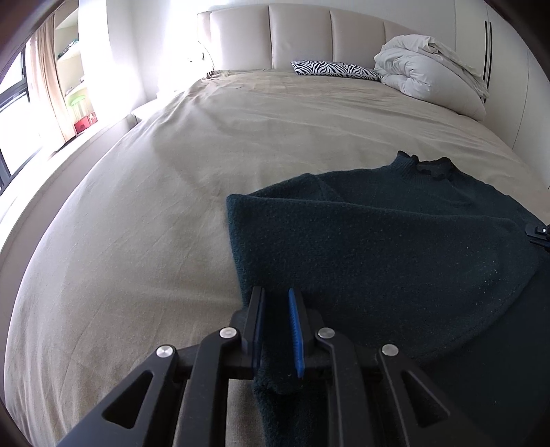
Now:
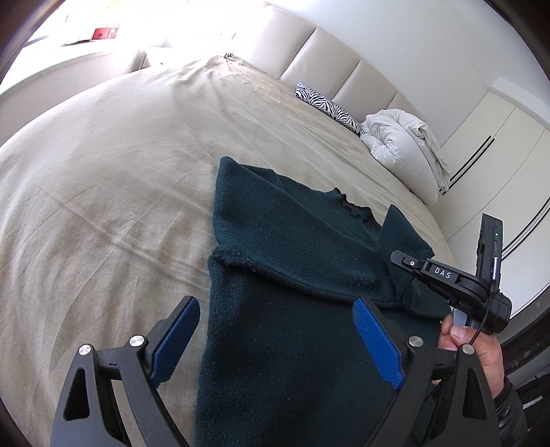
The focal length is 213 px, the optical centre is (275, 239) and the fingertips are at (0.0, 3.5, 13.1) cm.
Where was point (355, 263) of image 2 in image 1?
[470, 254]
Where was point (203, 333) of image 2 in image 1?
out of view
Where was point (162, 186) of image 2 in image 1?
[161, 288]
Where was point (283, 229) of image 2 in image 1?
[359, 274]
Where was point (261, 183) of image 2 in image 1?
[298, 211]
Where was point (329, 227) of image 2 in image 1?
[421, 218]
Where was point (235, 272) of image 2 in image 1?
[298, 402]
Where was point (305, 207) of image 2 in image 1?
[379, 207]
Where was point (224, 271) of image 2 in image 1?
[279, 408]
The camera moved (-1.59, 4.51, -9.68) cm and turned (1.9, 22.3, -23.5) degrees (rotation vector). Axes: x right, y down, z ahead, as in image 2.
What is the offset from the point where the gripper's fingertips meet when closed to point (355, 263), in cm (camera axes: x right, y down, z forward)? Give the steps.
Same point in image 1: (470, 254)
Lens distortion: too large to triangulate
Depth ≈ 29.1 cm
Right of the camera ≈ 11.7 cm
Down from the camera ≈ 3.6 cm
From the fingertips = (right, down, depth) − fingertips = (11.7, 3.6, 29.1) − (0.0, 3.5, 13.1) = (11.7, 0.1, 16.0) cm
Between the fingers? no
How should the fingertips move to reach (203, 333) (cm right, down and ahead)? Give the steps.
Same point in image 1: out of view, so can't triangulate
Depth ≈ 13.4 cm
Right of the camera ≈ -5.0 cm
Down from the camera ≈ 6.7 cm
From the fingertips = (right, down, depth) − fingertips = (-5.0, 6.7, 13.4) − (0.0, 3.5, 13.1) = (-5.0, 3.2, 0.3) cm
Between the fingers? no
